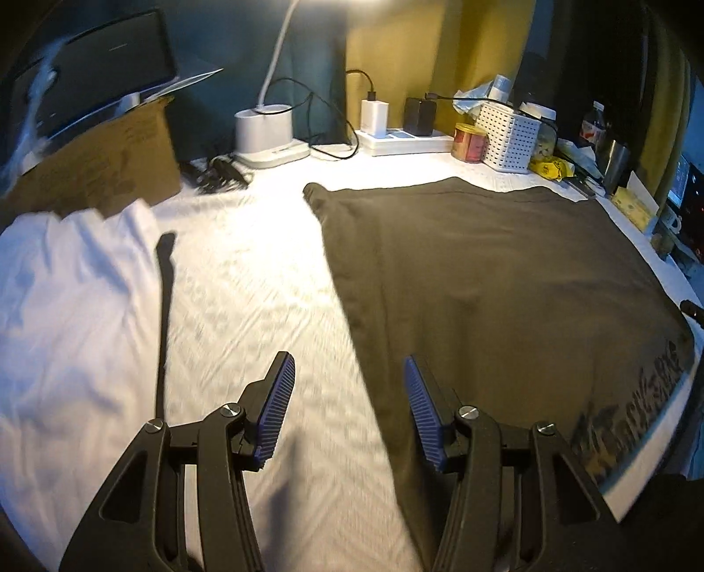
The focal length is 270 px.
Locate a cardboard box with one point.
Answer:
(97, 167)

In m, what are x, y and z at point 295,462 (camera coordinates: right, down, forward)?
(-0.028, 0.087, 0.115)

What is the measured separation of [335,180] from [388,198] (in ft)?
0.269

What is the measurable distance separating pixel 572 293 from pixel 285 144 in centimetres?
42.6

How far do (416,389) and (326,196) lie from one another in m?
0.215

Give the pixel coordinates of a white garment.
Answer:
(75, 308)

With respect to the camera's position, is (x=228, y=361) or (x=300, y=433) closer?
(x=300, y=433)

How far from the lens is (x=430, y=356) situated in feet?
0.500

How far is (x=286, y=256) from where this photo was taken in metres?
0.212

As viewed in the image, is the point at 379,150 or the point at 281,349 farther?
the point at 379,150

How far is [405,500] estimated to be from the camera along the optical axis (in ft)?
0.338

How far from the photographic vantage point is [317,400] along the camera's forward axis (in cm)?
13.9

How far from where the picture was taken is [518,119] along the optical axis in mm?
314

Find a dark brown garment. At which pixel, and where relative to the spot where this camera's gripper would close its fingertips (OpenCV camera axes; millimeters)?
(497,282), offset (122, -42, 70)

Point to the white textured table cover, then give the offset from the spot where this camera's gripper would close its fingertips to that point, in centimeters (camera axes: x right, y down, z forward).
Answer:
[247, 273], offset (-7.9, -4.8, 6.7)

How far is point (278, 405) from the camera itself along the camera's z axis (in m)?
0.093

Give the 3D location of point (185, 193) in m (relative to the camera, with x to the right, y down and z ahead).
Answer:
(-0.210, -0.123, 0.281)

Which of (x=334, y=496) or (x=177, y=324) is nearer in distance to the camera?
(x=334, y=496)

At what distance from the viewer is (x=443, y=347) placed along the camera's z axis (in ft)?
0.514

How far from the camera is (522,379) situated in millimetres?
144

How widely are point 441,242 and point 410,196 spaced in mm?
81
